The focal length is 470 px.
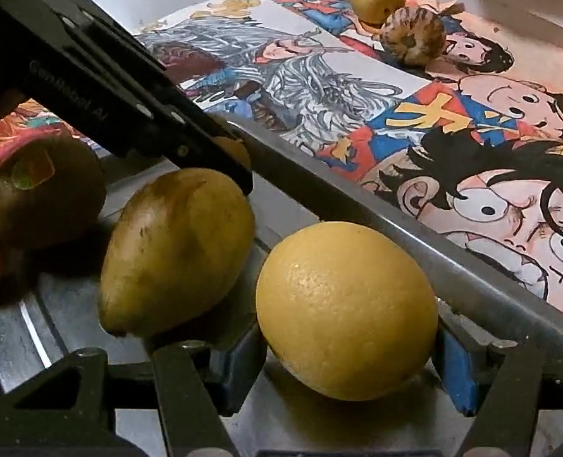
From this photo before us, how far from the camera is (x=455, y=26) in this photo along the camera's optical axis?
42.0 cm

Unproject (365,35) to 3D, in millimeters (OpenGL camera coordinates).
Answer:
(75, 182, -413)

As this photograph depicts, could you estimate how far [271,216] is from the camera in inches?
9.11

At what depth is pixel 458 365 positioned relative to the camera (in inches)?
4.13

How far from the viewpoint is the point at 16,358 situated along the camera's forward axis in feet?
0.572

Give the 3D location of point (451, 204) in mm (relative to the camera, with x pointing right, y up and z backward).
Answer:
(89, 12, -236)

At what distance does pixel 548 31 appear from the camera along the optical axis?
37.0 cm

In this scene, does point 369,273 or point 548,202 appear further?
point 548,202

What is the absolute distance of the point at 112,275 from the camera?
0.163 m

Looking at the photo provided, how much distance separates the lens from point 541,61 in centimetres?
37.1

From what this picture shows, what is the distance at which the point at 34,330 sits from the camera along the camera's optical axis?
0.185 metres

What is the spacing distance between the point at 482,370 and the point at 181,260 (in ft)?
0.343

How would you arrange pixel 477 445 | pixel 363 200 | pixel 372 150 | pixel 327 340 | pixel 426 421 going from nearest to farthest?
pixel 477 445, pixel 327 340, pixel 426 421, pixel 363 200, pixel 372 150

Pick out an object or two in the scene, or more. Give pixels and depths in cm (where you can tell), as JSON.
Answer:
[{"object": "lemon", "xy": [347, 310], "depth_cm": 11.8}, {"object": "sticker", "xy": [33, 172], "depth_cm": 19.0}, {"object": "metal tray", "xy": [407, 243]}]

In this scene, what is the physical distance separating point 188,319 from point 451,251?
0.112m

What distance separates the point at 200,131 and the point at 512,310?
147 millimetres

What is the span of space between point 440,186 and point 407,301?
14.6 centimetres

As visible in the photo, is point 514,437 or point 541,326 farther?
point 541,326
